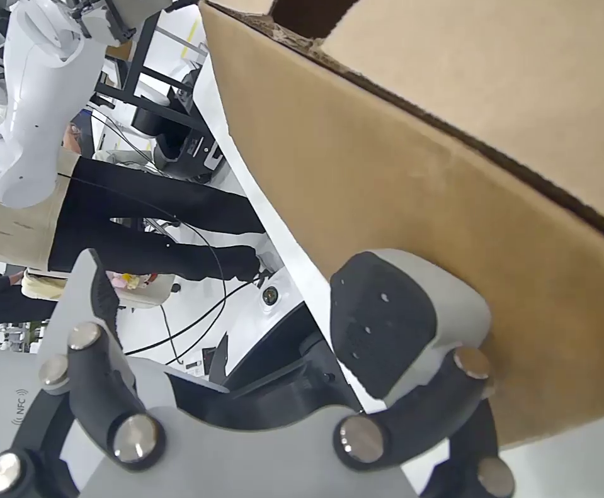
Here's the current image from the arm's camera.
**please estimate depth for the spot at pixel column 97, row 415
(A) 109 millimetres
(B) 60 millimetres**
(B)

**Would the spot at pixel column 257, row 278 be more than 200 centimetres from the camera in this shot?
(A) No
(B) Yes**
(A)

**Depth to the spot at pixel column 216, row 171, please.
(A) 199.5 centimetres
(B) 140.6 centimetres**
(B)

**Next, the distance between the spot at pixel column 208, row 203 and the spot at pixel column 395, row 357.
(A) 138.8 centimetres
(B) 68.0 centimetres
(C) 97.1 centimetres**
(C)

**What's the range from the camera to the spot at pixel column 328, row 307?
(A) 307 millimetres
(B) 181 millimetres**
(A)

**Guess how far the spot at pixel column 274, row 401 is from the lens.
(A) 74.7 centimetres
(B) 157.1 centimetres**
(A)

